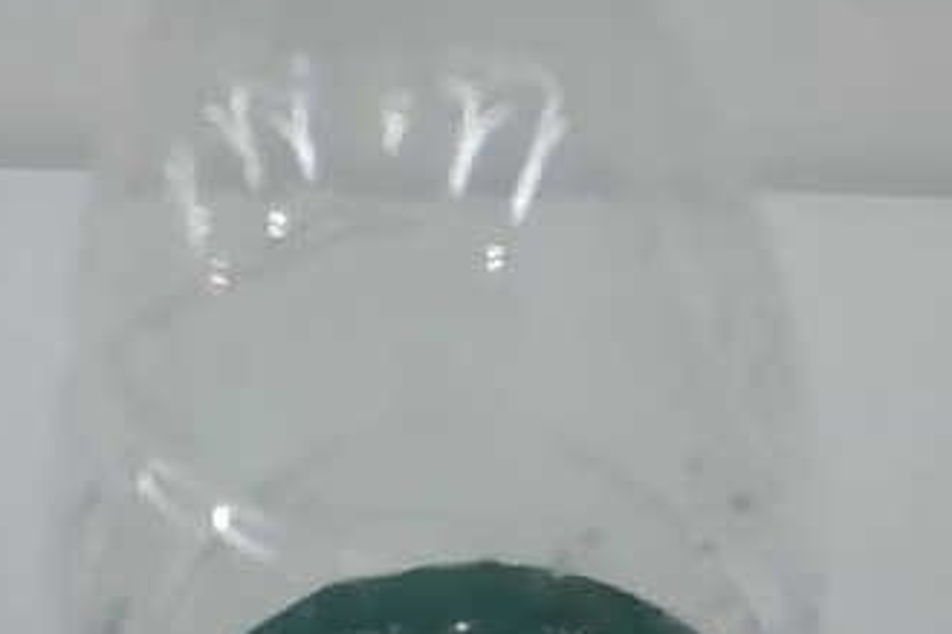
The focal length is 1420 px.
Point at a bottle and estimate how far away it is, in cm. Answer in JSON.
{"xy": [412, 212], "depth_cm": 39.6}
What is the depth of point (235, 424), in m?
0.311
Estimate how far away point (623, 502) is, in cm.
28.3
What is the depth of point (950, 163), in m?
0.404
